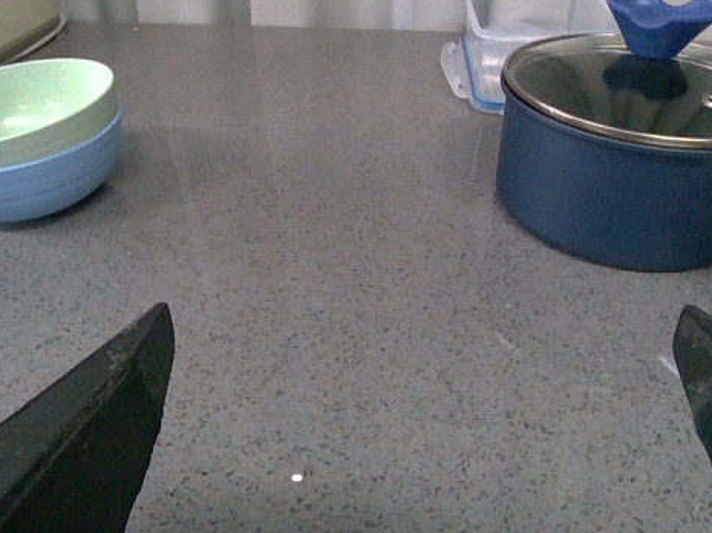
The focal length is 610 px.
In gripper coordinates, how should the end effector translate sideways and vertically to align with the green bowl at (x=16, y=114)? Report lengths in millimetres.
Move the gripper 262 millimetres left and 108 millimetres down.
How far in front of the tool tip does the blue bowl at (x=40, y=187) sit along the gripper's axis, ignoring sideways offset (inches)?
The blue bowl at (x=40, y=187) is 9.2 inches ahead.
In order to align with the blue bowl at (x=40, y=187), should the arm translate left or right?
Hmm, left.
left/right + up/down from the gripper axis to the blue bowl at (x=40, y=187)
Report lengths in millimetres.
The alignment correction needed for the blue bowl at (x=40, y=187) in gripper coordinates is 199 millimetres left and 112 millimetres down.
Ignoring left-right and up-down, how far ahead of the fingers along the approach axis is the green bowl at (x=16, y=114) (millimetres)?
I'd say 331 millimetres.
